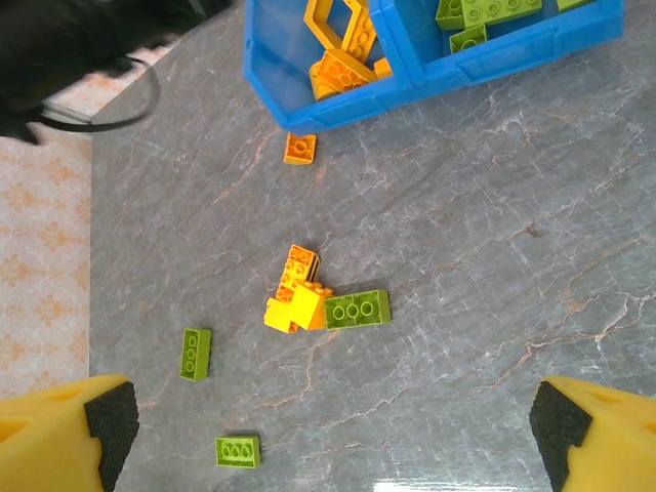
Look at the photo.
**Question:** How wide does the hand have to open to take the green brick located at (367, 308)?
**Answer:** About 0.031 m, judging by the image.

**Question:** How far into the scene is the green brick located at (367, 308), counting from the camera?
**Answer:** The camera is 0.388 m from the green brick located at (367, 308).

**Question:** Distance, the green brick located at (367, 308) to the blue bin located at (281, 48)?
**Answer:** Looks like 0.289 m.

